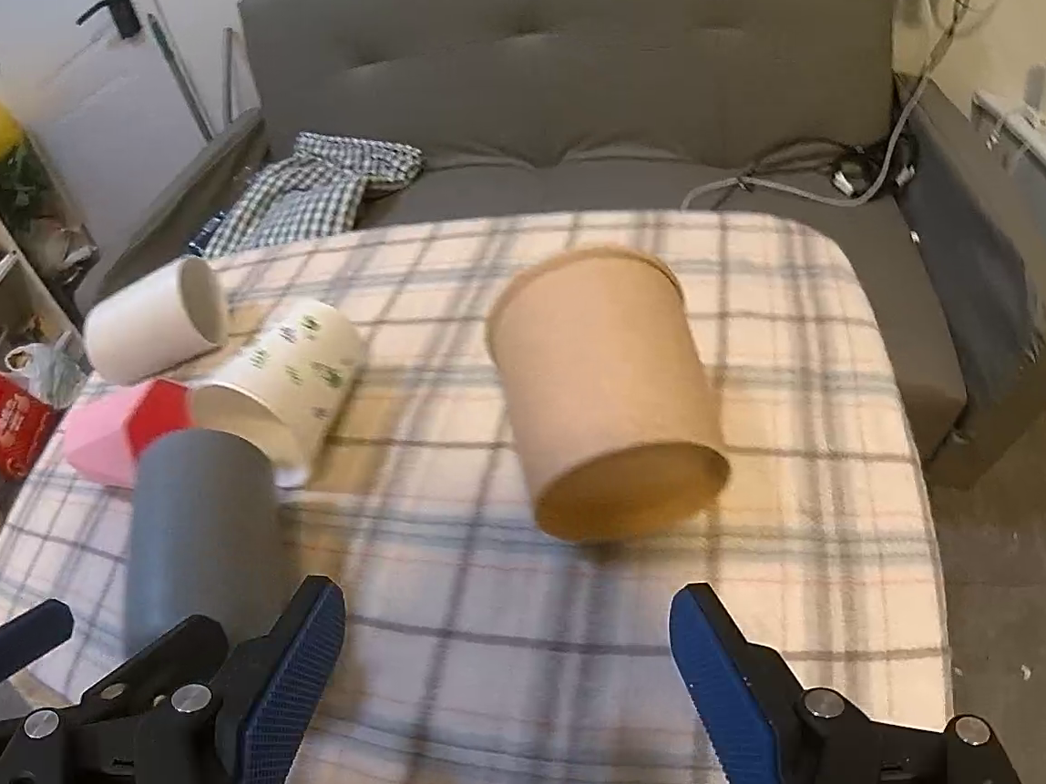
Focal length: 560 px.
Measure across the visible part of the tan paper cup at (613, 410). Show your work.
Real span ~ 11.6 cm
Opposite edges: (570, 250), (647, 536)
Span in pixels = sqrt((647 - 570)**2 + (536 - 250)**2) = 296 px
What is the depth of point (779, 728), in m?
0.064
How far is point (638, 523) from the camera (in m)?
0.217
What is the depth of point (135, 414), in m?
0.246
